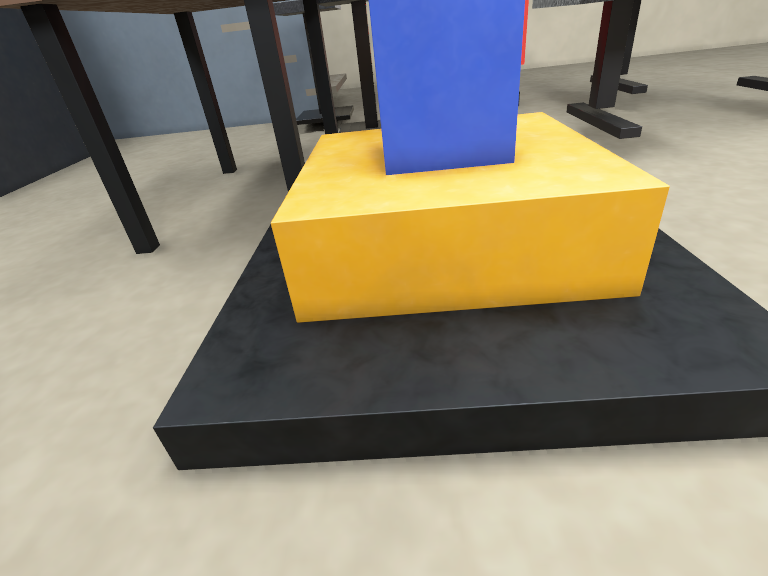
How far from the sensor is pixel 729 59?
10.324ft

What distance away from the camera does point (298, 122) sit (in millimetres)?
2385

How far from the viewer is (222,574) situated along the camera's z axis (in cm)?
46.0

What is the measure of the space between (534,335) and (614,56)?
4.521ft

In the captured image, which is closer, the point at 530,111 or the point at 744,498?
the point at 744,498

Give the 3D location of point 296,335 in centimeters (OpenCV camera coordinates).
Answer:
(-13.9, 7.5, 66.3)

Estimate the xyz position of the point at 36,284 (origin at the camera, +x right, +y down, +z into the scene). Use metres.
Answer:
(-0.924, -0.009, 1.112)

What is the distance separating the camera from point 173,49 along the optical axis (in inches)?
102.21

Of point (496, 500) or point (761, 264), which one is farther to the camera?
point (761, 264)

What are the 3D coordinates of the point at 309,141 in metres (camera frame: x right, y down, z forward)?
(-0.397, -0.781, 2.231)

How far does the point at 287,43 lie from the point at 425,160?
2362mm

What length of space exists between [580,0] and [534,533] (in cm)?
140.6

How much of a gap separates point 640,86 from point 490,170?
1861mm

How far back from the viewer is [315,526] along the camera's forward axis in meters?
0.49

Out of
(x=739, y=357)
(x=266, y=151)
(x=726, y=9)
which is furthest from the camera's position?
(x=726, y=9)

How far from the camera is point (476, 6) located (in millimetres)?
593

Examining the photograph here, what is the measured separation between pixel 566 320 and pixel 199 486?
1.856 ft

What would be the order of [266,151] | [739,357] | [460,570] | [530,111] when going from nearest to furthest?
[460,570] → [739,357] → [266,151] → [530,111]

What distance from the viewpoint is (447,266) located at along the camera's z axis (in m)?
0.63

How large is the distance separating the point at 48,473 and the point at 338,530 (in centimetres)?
44.0

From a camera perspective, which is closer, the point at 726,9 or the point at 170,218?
the point at 170,218

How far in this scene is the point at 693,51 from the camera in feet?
12.26

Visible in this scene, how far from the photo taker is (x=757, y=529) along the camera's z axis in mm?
445
